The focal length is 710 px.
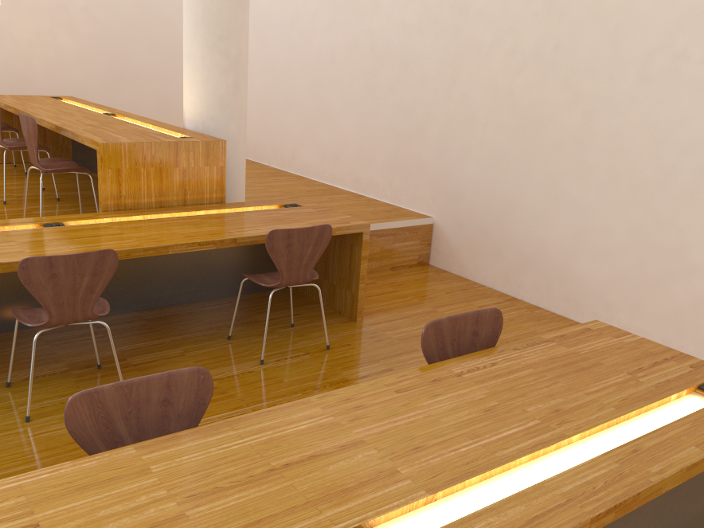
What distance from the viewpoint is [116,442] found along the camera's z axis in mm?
1776

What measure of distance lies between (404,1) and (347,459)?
14.9ft

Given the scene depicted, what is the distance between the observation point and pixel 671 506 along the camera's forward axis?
5.85ft

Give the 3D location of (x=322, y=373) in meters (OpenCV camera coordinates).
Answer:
(-0.14, 0.54, 3.51)

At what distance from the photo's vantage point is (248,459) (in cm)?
163

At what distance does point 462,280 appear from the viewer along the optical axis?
5.17 meters

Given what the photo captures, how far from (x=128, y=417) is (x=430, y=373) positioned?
889 mm

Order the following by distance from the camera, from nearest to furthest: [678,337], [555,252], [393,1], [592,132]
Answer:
[678,337]
[592,132]
[555,252]
[393,1]

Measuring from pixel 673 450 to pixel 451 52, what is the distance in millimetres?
3858

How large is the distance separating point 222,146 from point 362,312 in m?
1.30

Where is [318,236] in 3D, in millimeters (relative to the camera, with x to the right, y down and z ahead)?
(-167, -136, 3560)

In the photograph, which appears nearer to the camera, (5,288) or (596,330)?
(596,330)

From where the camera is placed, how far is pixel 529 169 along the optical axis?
467cm

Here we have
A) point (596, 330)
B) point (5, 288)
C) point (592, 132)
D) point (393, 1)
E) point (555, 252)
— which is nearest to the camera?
point (596, 330)

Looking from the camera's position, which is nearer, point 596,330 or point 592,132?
point 596,330

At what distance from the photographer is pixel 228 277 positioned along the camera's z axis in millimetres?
4439

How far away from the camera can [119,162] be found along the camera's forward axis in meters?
3.89

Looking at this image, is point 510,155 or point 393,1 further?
point 393,1

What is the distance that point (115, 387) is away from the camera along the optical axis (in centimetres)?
176

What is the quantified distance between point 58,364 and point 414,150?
318cm

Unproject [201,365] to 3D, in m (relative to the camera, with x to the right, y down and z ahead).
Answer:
(-0.75, 0.50, 3.50)

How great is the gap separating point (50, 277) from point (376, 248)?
109 inches

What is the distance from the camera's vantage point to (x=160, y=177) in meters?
4.06
